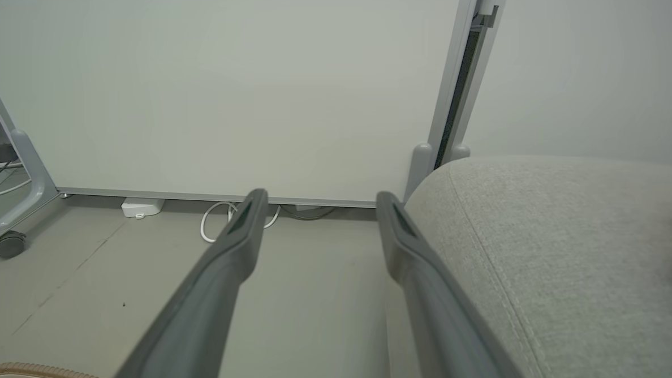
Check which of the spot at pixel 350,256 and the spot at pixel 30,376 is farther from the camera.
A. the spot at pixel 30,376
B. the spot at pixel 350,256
B
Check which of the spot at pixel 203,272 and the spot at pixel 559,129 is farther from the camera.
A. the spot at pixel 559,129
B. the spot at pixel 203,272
A
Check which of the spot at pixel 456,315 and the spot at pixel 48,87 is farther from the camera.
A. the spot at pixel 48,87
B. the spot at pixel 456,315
A
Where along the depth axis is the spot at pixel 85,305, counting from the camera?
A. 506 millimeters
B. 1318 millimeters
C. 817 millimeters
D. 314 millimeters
A
